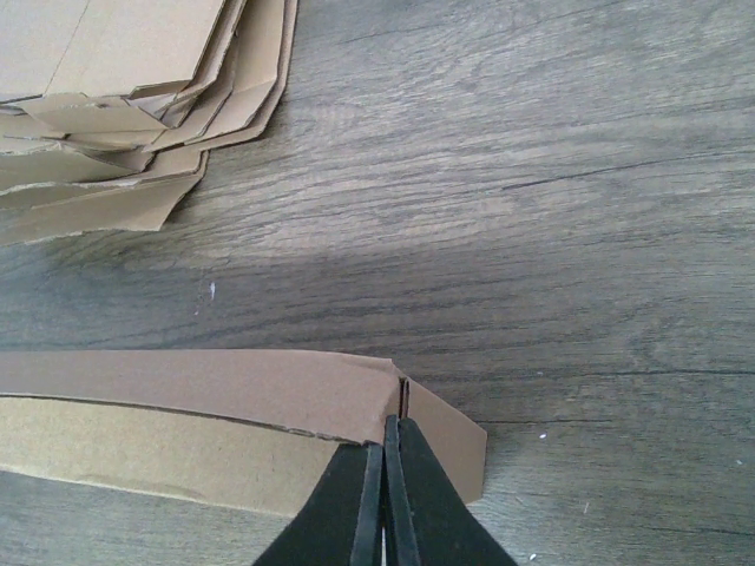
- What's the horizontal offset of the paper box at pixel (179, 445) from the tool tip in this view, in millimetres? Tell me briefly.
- Roughly 49 millimeters to the left.
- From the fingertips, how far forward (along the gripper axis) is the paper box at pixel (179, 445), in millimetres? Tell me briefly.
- Around 12 millimeters forward.
